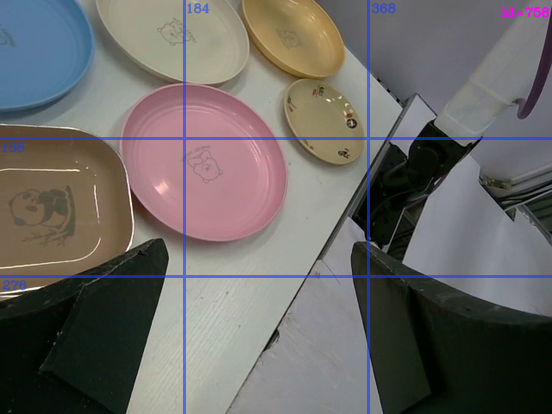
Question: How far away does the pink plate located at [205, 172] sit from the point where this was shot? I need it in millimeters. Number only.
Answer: 404

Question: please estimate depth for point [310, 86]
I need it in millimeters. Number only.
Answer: 543

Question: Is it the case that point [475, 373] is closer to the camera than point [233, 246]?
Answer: yes

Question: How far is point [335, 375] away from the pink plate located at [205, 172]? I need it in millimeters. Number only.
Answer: 283

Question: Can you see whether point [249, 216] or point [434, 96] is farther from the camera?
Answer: point [434, 96]

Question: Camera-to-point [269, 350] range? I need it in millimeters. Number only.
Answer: 367

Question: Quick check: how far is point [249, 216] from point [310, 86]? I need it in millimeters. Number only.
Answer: 261

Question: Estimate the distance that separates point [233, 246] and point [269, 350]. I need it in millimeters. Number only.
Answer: 121

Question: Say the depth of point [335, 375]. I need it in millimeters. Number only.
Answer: 395

